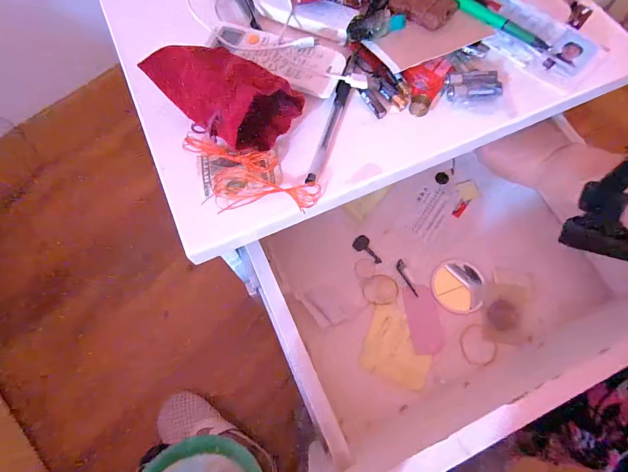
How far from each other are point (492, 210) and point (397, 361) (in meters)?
0.236

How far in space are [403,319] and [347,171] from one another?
205 mm

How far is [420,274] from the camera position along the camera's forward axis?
1.354ft

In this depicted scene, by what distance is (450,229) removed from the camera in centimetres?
43.8

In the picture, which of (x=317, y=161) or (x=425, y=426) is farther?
(x=425, y=426)

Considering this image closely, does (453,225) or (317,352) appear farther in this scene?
(453,225)

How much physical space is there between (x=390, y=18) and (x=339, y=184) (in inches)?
6.26

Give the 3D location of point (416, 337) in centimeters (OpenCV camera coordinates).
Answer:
(11.9, 11.7, 39.0)

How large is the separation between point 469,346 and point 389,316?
0.096 metres

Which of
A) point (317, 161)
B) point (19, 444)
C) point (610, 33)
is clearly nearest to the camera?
point (317, 161)

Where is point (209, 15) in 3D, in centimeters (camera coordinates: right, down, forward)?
(-10.5, -22.1, 33.8)

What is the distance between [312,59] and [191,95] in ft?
0.361

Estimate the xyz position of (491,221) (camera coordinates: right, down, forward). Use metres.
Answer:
(0.233, -0.019, 0.441)

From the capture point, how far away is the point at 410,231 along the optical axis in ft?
1.414

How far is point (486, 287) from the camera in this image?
1.339 feet

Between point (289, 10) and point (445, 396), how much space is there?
427 mm

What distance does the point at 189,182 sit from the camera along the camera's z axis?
0.276 metres

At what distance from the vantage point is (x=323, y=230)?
431 mm

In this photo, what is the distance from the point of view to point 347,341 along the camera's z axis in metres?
0.379

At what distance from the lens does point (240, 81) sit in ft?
0.789

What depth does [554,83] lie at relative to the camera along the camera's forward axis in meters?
0.316

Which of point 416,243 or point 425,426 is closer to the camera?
point 425,426

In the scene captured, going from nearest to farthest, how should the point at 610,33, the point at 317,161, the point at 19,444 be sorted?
the point at 317,161, the point at 610,33, the point at 19,444
